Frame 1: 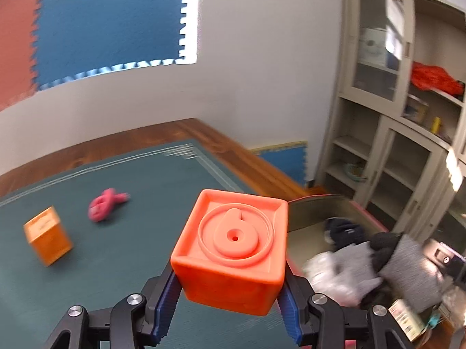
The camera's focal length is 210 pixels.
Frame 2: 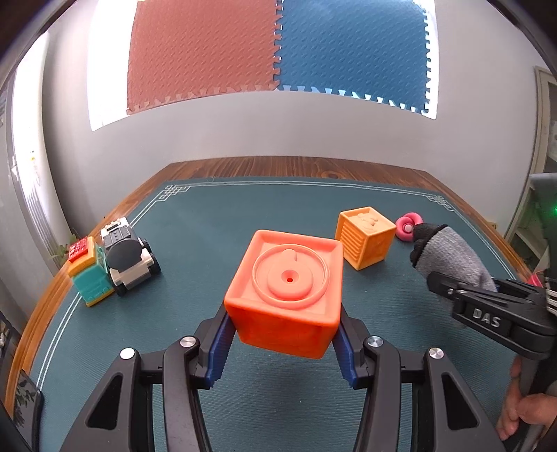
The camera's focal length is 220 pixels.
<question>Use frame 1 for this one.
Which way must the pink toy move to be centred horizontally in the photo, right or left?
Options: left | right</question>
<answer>right</answer>
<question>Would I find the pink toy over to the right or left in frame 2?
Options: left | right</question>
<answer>right</answer>
